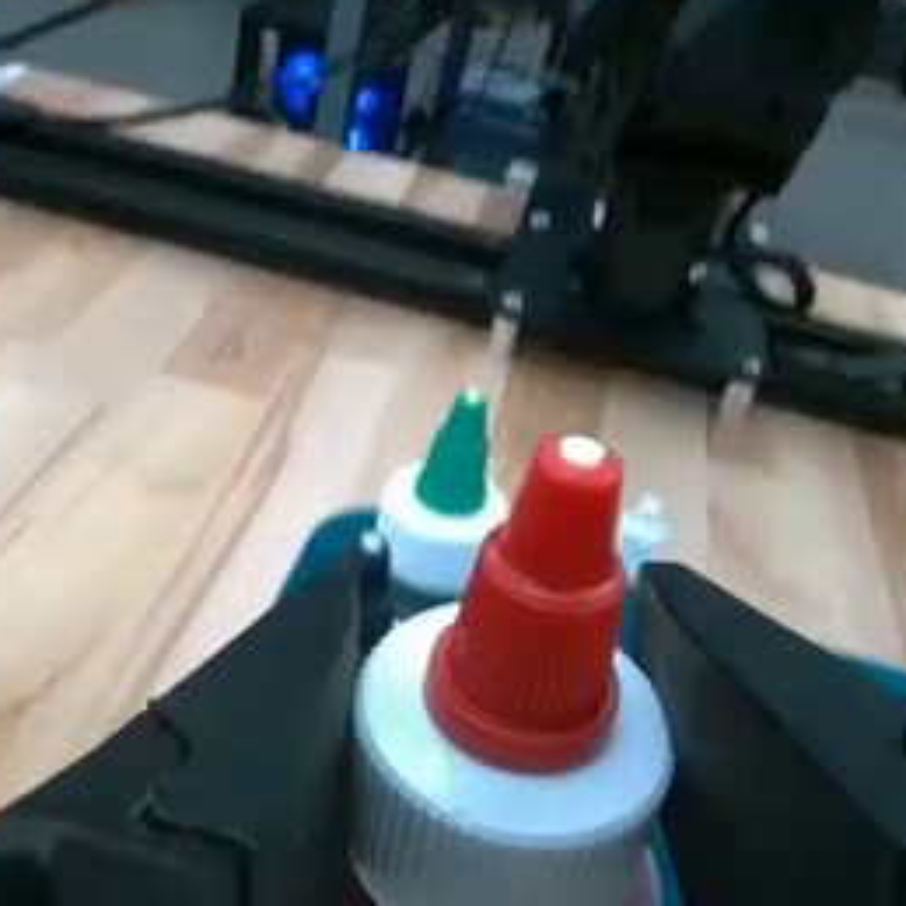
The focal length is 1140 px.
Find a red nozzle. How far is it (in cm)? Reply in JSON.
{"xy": [526, 645], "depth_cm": 8.4}
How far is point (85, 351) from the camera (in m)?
0.448
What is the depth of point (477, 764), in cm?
8.7
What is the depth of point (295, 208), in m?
0.567
